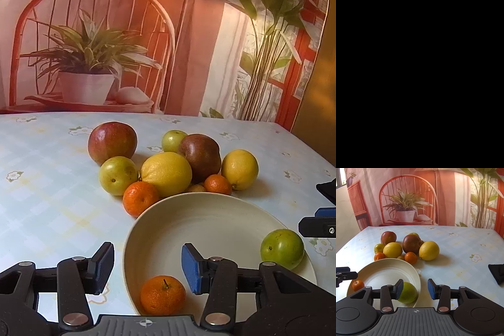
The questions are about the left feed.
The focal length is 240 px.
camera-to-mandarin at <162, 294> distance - 157 millimetres
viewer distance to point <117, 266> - 206 millimetres
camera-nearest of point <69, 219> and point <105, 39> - point <69, 219>
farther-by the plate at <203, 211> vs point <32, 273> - 197 millimetres
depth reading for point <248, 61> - 644 millimetres
